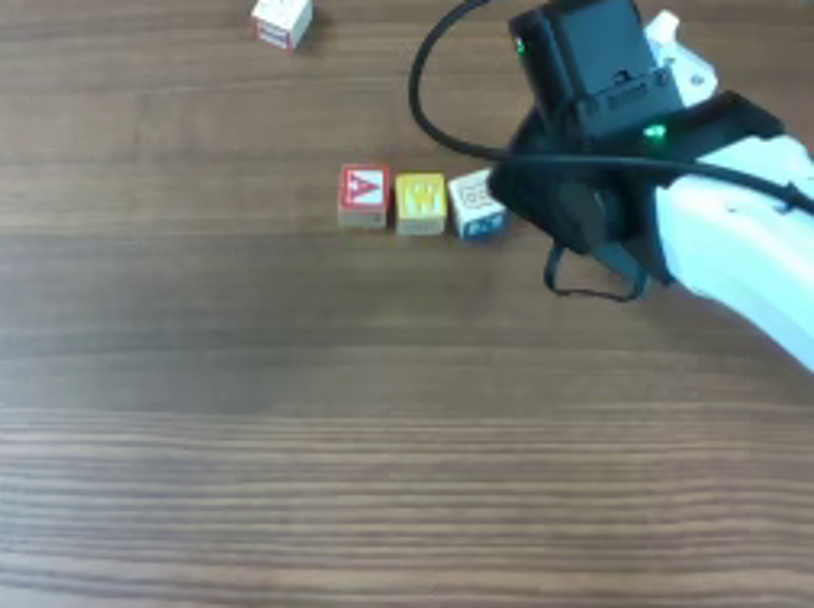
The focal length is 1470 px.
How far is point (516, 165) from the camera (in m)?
0.820
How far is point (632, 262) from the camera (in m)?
0.827
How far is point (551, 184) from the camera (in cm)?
80.0
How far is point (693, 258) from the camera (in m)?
0.619
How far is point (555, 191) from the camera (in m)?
0.791
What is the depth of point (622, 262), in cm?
82.6
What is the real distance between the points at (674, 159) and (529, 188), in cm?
19.7
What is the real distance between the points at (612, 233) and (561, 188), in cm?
12.7
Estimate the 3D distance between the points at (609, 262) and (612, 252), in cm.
0.6
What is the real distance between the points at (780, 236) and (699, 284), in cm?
6.6
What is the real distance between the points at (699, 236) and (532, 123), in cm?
22.7
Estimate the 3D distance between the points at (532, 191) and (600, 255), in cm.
5.3
